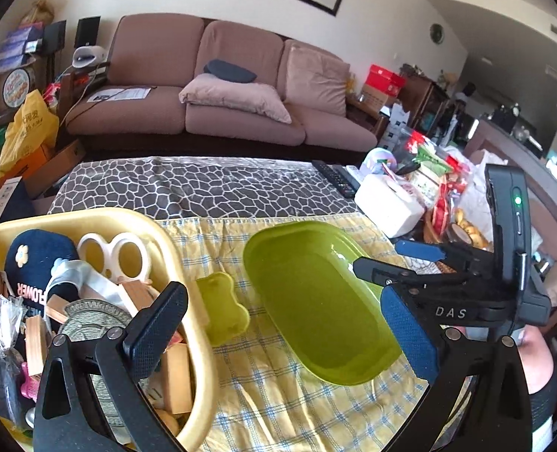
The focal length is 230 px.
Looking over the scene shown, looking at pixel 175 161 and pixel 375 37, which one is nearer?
pixel 175 161

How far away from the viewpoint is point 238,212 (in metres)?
0.460

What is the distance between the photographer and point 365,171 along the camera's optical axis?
754 mm

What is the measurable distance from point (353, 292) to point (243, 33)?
1.658 meters

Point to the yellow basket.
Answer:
(188, 276)

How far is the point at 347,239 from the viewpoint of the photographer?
16.51 inches

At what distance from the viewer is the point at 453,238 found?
1.561 feet

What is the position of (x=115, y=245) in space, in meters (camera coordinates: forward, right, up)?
(0.156, -0.135, -0.017)

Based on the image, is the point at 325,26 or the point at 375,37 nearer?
the point at 325,26

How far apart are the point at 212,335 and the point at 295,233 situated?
27.0 centimetres

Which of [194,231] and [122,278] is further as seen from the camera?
[194,231]

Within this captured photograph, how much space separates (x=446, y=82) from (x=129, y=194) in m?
3.519

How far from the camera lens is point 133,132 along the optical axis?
812 mm

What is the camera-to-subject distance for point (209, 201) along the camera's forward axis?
45.6 cm

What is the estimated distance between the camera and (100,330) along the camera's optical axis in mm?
100

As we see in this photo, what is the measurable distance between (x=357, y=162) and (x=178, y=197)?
52.80 inches

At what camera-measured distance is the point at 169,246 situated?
6.51 inches

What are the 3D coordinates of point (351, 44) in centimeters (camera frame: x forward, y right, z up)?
(158.0, 67.5, 168.6)
